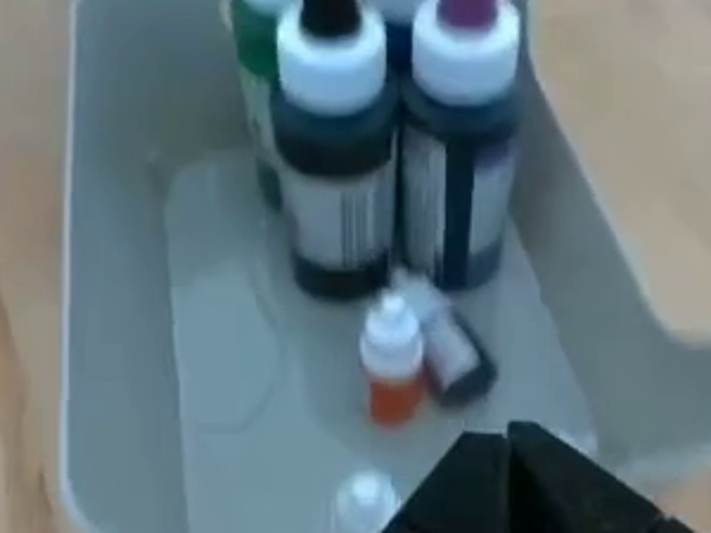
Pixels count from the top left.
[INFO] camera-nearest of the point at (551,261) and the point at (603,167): the point at (551,261)
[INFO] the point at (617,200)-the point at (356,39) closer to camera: the point at (356,39)
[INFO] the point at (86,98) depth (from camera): 233 mm
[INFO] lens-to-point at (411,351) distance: 209 mm
